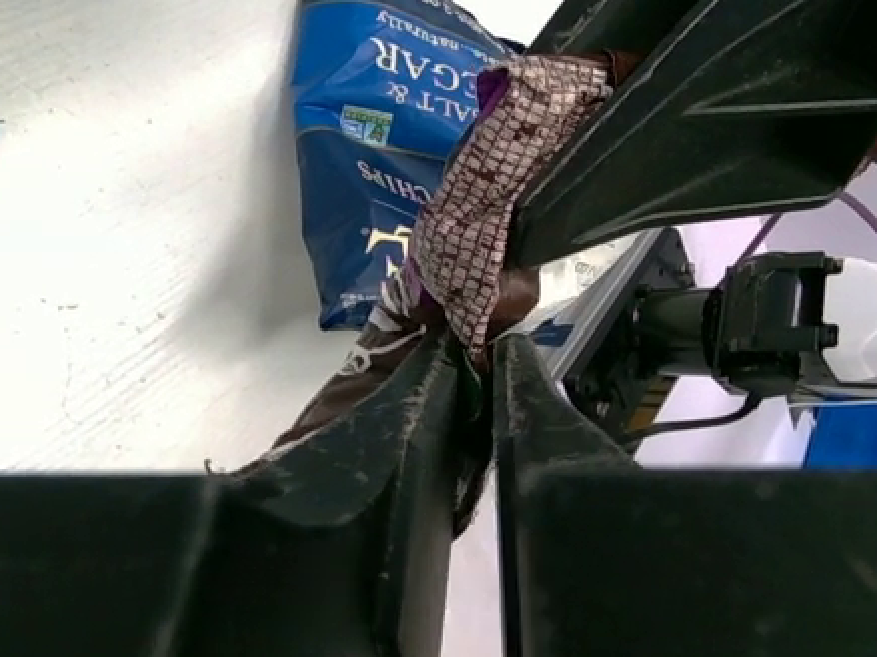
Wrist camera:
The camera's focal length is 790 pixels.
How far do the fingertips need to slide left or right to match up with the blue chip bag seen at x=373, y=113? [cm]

Left by 5.3cm.

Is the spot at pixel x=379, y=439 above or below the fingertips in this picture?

Below.

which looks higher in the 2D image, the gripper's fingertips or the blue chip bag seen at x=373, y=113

The blue chip bag seen at x=373, y=113.

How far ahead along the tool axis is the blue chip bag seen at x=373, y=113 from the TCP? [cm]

17.6cm.

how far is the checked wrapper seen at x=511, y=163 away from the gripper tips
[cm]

4.0cm.

